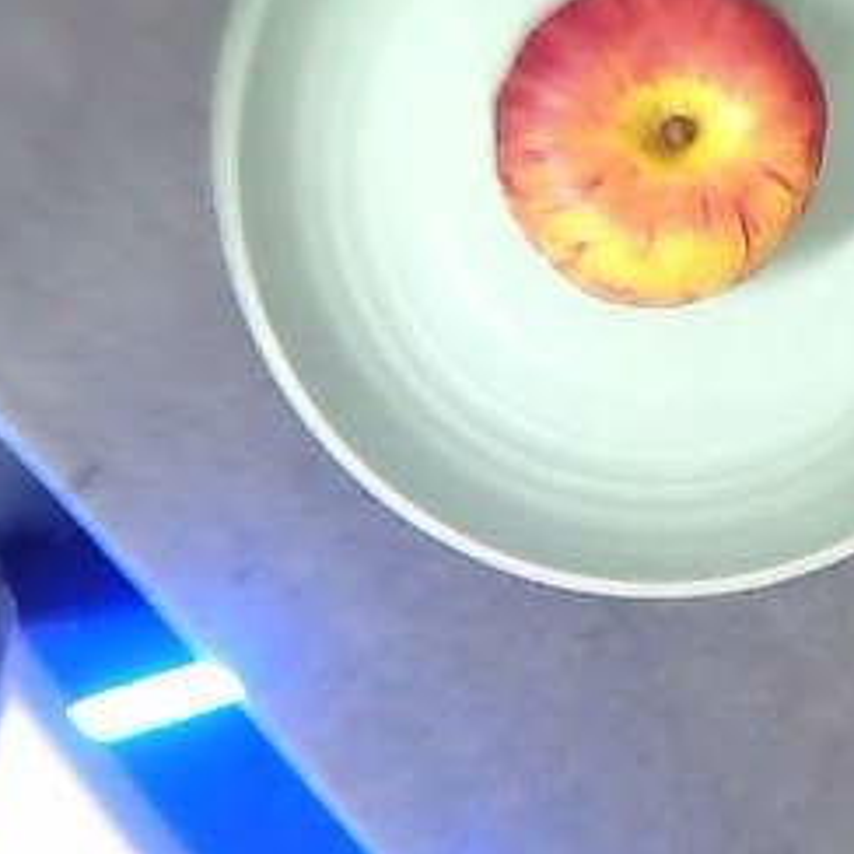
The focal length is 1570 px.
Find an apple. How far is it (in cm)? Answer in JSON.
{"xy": [659, 110], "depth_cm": 31.0}
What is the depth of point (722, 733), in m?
0.37
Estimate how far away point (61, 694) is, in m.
0.39
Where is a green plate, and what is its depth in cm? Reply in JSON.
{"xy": [747, 435], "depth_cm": 36.5}
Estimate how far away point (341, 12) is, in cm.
37.4
